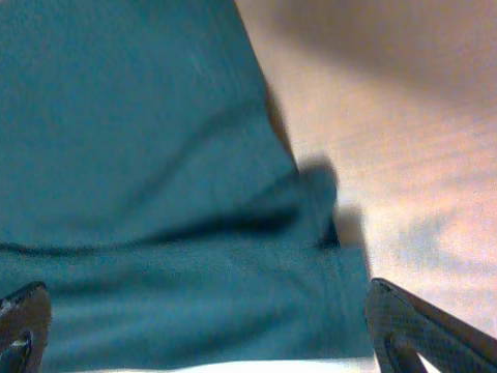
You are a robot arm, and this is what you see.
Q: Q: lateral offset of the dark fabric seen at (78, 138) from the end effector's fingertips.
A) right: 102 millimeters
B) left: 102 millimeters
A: B
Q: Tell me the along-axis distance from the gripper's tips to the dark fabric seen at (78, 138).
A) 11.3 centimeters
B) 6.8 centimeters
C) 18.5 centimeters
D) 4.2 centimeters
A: C
